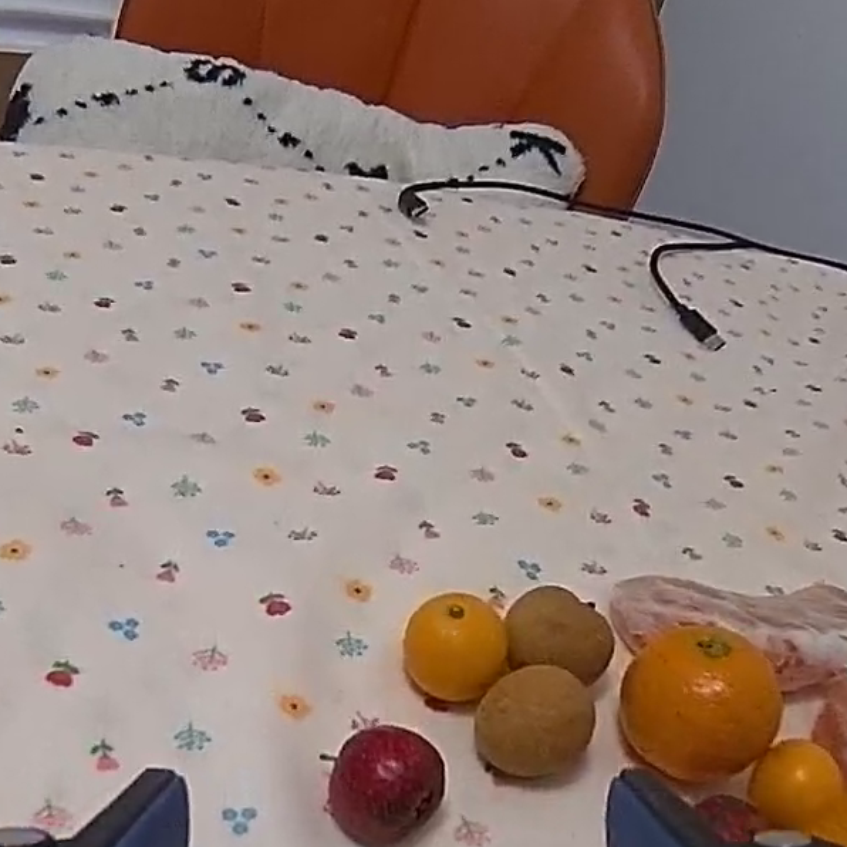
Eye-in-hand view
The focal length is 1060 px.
Determine the physical width of the red fruit at (385, 786).
Answer:
2.5 cm
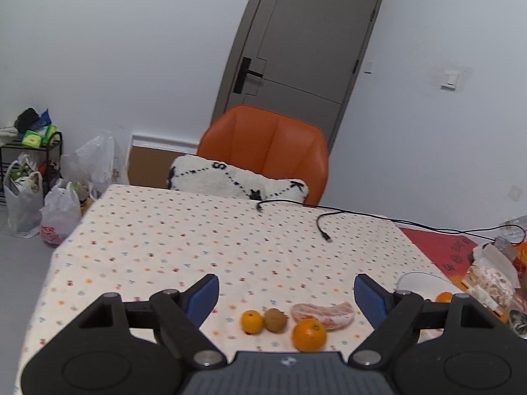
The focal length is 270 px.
Determine the physical width of the brown round fruit at (275, 320).
[a] 4.1 cm
[b] 2.5 cm
Answer:
b
